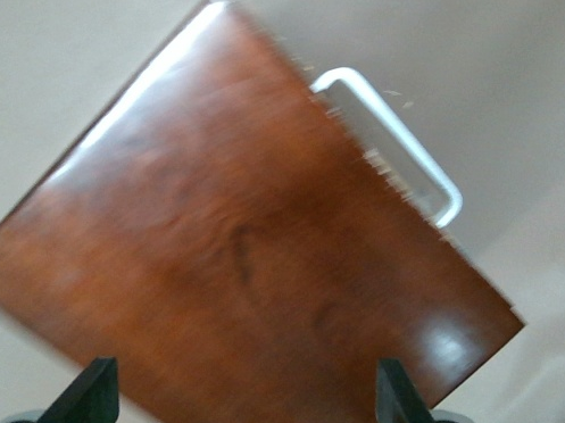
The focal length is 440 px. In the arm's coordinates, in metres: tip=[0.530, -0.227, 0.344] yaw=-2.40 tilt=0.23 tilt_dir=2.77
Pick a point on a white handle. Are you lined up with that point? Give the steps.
White handle: pixel (345, 75)
Where the gripper would land: (238, 232)
Error right in the picture ≈ 0.127 m
Error up in the picture ≈ 0.098 m
Picture right, in the arm's axes = (cos(yaw), sin(yaw)) = (cos(-2.40), sin(-2.40)) = (-0.737, -0.675)
Picture up, in the arm's axes = (-sin(yaw), cos(yaw)) = (0.675, -0.737)
Move = error right · picture right + error up · picture up = 0.127 · (-0.737, -0.675) + 0.098 · (0.675, -0.737) = (-0.027, -0.158) m
Target = tip + move = (0.530, -0.227) + (-0.027, -0.158) = (0.503, -0.385) m
Length of the move = √((-0.027)² + (-0.158)²) = 0.160 m
Lined up (within 0.02 m)? 0.160 ≥ 0.02, so no
